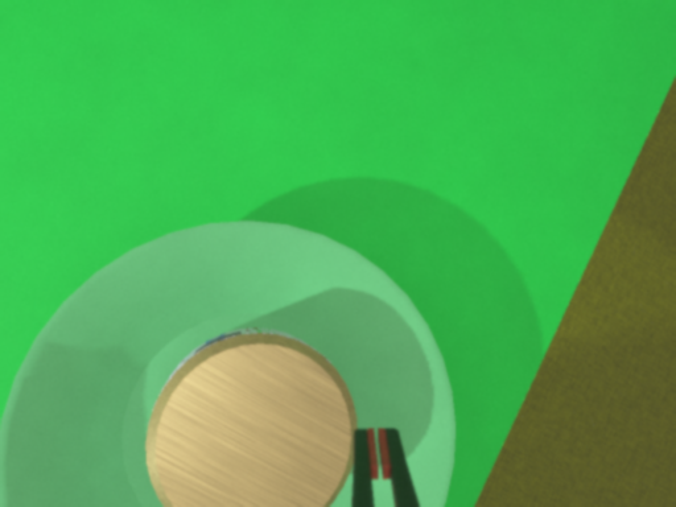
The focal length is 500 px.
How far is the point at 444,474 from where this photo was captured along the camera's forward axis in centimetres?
23.1

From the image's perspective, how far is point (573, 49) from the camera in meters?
0.290

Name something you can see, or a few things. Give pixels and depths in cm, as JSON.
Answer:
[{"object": "can", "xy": [251, 425], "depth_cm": 20.0}, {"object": "plate", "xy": [194, 301], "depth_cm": 22.7}]

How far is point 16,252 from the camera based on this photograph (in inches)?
8.68

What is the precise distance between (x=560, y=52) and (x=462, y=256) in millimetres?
134

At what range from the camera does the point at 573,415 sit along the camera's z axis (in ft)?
4.333

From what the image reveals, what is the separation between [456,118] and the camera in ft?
0.890

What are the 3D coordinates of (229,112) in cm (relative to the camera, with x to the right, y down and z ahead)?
(-5.3, -6.9, 24.5)

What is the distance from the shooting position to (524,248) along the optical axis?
275 millimetres

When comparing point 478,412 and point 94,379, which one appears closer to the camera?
point 94,379

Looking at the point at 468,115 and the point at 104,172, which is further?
the point at 468,115

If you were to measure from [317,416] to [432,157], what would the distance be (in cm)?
14.5

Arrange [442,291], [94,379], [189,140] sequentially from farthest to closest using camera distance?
[442,291]
[189,140]
[94,379]

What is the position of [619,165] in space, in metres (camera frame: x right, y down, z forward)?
(0.164, -0.051, 0.292)

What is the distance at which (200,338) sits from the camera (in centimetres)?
23.1

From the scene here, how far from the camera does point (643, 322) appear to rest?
1.386 meters

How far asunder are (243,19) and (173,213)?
10.3cm

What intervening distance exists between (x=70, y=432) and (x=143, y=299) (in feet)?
0.202
